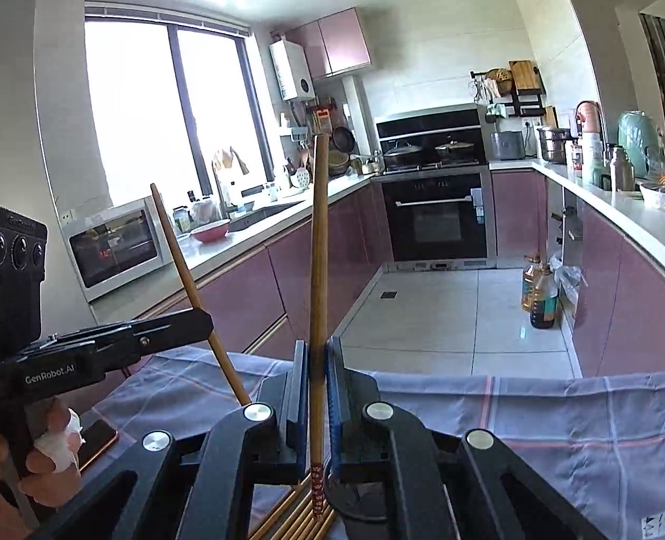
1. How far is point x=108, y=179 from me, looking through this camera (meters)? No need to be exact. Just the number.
1.23
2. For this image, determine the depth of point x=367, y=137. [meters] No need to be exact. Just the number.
2.77
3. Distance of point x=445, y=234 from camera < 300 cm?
Yes.
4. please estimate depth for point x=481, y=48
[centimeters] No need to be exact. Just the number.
207
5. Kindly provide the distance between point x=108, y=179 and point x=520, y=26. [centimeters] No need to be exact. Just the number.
320
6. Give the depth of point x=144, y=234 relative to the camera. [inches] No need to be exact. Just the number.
36
